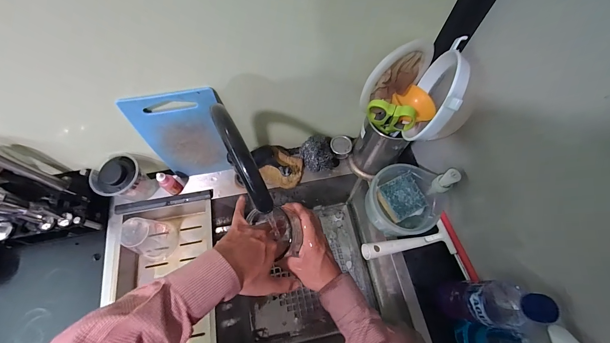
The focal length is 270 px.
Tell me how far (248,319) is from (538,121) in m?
0.718

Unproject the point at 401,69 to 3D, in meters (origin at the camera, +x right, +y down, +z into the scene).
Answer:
(0.155, -0.164, 0.429)

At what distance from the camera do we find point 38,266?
54.3cm

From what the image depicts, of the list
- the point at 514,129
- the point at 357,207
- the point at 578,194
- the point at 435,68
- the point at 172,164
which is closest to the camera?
the point at 578,194

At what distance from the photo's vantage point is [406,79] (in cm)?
44.3

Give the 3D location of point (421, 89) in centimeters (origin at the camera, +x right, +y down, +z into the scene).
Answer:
(20.7, -14.6, 47.4)

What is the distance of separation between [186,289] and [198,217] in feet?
1.138

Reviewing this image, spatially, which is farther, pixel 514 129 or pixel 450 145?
pixel 450 145

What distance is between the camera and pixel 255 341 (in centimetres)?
66.3

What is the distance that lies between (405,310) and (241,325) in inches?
16.03

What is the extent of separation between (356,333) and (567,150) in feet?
1.186

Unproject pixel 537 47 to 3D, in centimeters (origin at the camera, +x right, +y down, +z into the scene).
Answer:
(34.6, -18.5, 39.7)

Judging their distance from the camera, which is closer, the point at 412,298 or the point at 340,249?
the point at 412,298

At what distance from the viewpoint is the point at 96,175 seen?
0.520 metres

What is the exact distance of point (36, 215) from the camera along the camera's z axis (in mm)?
499

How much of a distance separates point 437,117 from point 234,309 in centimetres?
64.8

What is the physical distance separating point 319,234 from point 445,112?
25.9 cm

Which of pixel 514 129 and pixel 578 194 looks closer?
pixel 578 194

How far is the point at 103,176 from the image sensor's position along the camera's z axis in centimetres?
51.6

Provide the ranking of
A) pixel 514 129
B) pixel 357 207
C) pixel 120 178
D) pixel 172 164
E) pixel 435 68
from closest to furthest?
pixel 514 129 → pixel 435 68 → pixel 120 178 → pixel 172 164 → pixel 357 207

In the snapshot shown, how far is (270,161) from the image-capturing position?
55.4cm

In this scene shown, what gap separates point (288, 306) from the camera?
68.2cm

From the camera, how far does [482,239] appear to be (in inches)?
18.63
